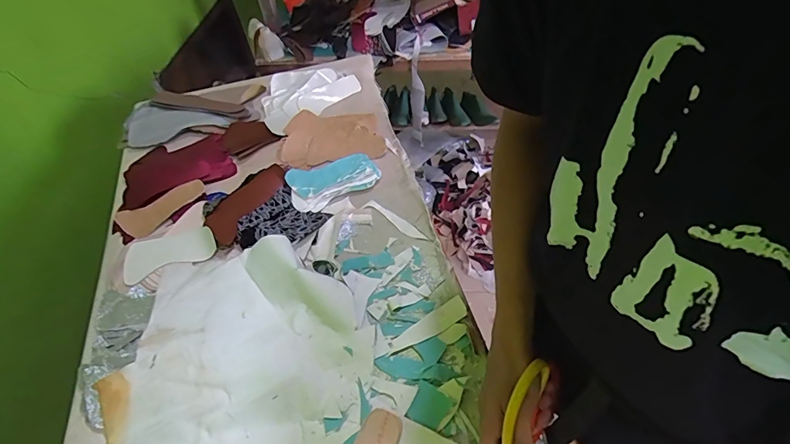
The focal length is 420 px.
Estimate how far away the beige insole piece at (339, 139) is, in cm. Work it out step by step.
Edges: (281, 143), (386, 149)
Actual size ≈ 22.7 cm
Size in pixels = √((386 - 281)² + (149 - 143)²) = 105 px
Distance from the camera = focal length × actual size / size in pixels = 420 × 22.7 / 105 = 90.8 cm
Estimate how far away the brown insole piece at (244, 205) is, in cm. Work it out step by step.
Edges: (280, 165), (215, 239)
Actual size ≈ 19.0 cm
Size in pixels = √((280 - 215)² + (239 - 165)²) = 98 px
Distance from the camera = focal length × actual size / size in pixels = 420 × 19.0 / 98 = 81.4 cm
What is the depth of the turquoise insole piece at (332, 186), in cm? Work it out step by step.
Edges: (291, 193), (381, 172)
Actual size ≈ 18.3 cm
Size in pixels = √((381 - 291)² + (193 - 172)²) = 92 px
Distance from the camera = focal length × actual size / size in pixels = 420 × 18.3 / 92 = 83.5 cm
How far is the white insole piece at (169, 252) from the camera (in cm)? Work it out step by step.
Edges: (122, 269), (214, 238)
Actual size ≈ 17.3 cm
Size in pixels = √((214 - 122)² + (269 - 238)²) = 97 px
Distance from the camera = focal length × actual size / size in pixels = 420 × 17.3 / 97 = 74.9 cm
